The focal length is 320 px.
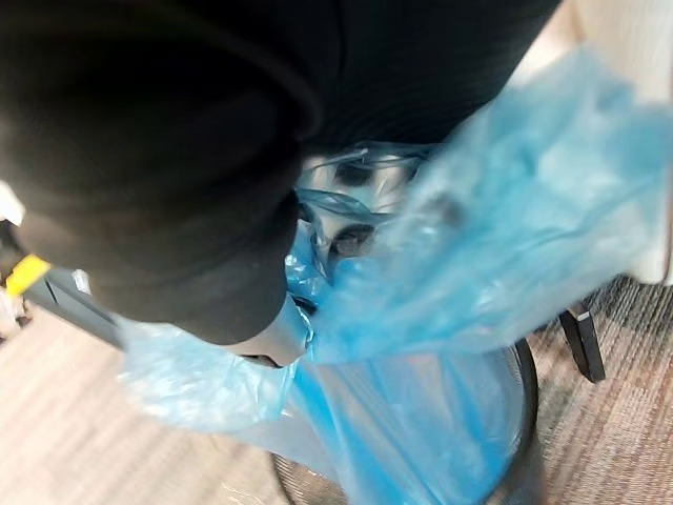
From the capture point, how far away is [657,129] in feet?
0.446

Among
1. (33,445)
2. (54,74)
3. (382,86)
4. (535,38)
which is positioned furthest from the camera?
(33,445)

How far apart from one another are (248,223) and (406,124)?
7.8 centimetres

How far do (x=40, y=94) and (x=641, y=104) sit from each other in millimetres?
206

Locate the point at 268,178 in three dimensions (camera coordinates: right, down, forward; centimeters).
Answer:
(-1.0, -1.5, 5.3)

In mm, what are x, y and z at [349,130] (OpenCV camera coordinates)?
(6, -38, 90)

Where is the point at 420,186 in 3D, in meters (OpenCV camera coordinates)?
(0.034, -0.029, 0.117)

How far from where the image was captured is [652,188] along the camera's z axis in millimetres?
142

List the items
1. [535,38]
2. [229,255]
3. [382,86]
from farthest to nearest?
[535,38] → [382,86] → [229,255]

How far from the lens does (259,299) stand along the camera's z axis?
74 millimetres

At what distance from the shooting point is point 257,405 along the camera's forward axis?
16.1cm

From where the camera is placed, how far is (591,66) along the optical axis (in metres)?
0.134

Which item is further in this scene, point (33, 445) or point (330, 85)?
point (33, 445)

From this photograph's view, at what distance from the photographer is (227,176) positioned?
0.048m

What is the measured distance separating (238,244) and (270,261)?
1.2cm

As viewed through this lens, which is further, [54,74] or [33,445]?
[33,445]

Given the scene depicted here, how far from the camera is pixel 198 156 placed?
45 mm

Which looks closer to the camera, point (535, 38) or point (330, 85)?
point (330, 85)

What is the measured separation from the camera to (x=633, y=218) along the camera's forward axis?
0.146m

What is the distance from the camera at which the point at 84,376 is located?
114.3cm

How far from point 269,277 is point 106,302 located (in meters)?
0.030

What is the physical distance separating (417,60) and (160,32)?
0.202 ft

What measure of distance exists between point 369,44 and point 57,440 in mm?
1358
